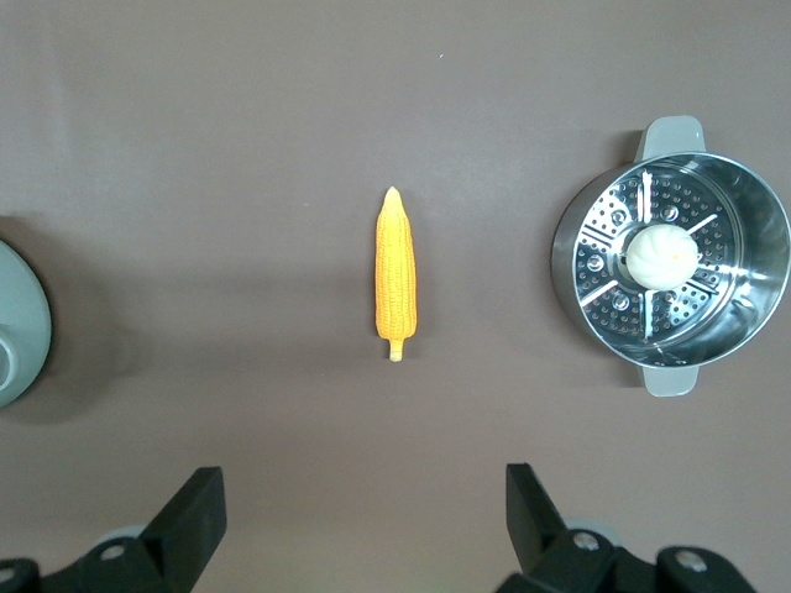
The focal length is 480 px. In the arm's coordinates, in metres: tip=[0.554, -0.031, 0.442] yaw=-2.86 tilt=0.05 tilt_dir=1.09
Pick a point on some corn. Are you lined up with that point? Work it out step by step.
Corn: at (397, 281)
Spot straight below the gripper: (397, 299)
Gap right in the picture ~ 0.001 m
Gap up in the picture ~ 0.021 m
Picture right, in the arm's axes = (cos(yaw), sin(yaw)) = (cos(-2.86), sin(-2.86)) = (-0.961, -0.278)
Picture up, in the arm's axes = (-sin(yaw), cos(yaw)) = (0.278, -0.961)
Move = gap right * picture right + gap up * picture up = 0.001 * (-0.961, -0.278) + 0.021 * (0.278, -0.961) = (0.005, -0.020) m
New position = tip + move = (0.554, -0.031) + (0.005, -0.020) = (0.559, -0.051) m
Distance to move = sqrt(0.005**2 + (-0.020)**2) = 0.021 m
Lined up (within 0.02 m)? 0.021 >= 0.02, so no
